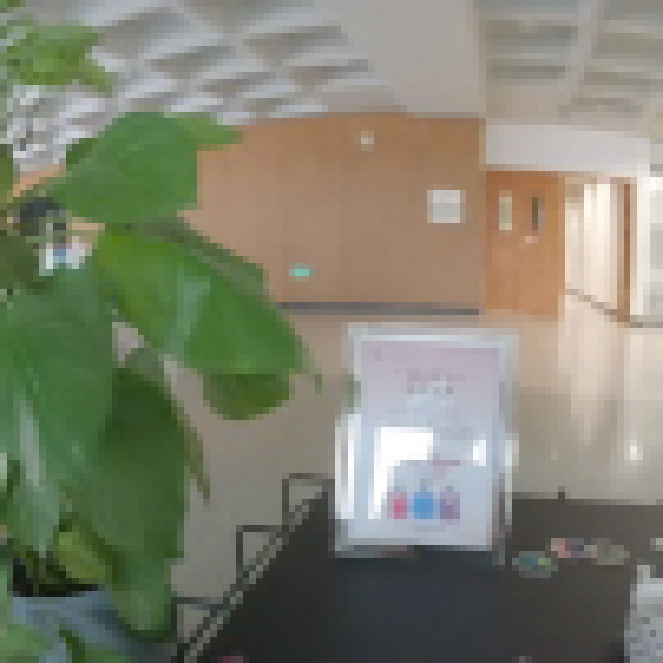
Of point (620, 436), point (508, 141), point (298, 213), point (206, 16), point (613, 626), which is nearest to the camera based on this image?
point (613, 626)

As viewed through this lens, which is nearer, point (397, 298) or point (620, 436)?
point (620, 436)

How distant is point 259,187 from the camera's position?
782.7cm

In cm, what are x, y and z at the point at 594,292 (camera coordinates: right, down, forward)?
(324.7, -60.9, 669.9)

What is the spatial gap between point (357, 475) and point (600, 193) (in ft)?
22.703

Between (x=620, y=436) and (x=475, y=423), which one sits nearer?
(x=475, y=423)

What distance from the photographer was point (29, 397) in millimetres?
461

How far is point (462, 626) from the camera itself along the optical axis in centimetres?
60.3

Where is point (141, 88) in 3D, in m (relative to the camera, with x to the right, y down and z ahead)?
(-2.195, -2.892, 5.942)

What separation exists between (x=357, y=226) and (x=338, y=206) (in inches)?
15.08

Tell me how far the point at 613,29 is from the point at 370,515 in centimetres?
499.5

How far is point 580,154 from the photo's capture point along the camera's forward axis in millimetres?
6614

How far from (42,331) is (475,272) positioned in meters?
6.917

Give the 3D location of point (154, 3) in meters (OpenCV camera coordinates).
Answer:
(-1.383, -2.605, 3.707)

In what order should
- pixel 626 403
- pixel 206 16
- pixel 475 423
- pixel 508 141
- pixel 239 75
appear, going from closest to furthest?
pixel 475 423, pixel 626 403, pixel 206 16, pixel 239 75, pixel 508 141

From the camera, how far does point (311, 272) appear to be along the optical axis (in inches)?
300.97

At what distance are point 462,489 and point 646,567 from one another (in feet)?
1.012

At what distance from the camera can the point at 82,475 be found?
1.415 feet

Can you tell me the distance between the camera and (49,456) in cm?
43.3

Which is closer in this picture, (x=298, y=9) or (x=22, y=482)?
(x=22, y=482)

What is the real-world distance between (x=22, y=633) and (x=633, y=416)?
3321 mm

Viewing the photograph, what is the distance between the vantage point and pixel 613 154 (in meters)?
6.462

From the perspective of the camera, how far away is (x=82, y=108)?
19.918 ft
